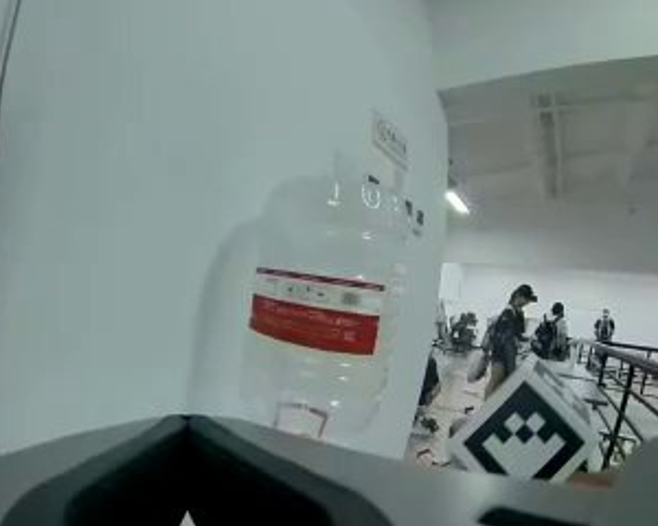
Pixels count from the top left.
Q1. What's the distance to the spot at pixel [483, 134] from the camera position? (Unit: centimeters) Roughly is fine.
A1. 469 cm

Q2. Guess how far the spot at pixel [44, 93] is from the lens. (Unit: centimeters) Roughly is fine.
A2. 28 cm

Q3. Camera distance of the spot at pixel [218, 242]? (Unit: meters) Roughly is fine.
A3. 0.54 m

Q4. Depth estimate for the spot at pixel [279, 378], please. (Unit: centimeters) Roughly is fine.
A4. 50 cm

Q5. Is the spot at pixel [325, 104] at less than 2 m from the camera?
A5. yes

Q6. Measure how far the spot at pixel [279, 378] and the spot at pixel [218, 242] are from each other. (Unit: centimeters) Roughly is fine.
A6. 25 cm

